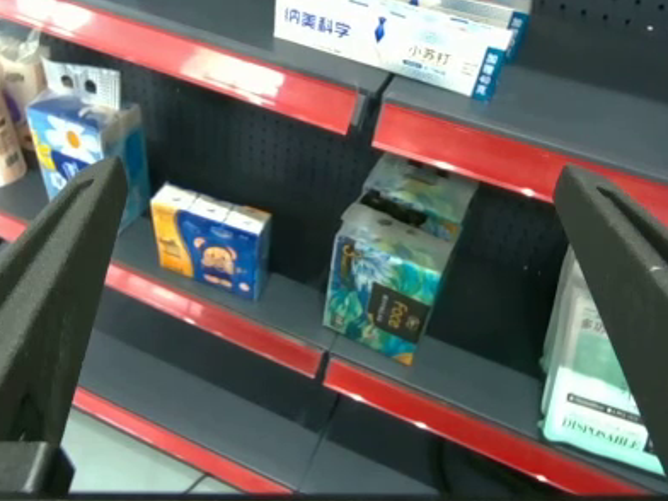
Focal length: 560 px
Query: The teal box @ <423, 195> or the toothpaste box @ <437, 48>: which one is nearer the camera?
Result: The toothpaste box is nearer.
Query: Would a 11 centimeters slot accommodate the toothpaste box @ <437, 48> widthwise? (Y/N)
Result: Y
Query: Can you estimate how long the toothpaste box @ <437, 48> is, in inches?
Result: Roughly 8.6 inches at its longest.
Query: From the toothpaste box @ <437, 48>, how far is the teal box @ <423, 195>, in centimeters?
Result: Around 26.2 centimeters, point to point.
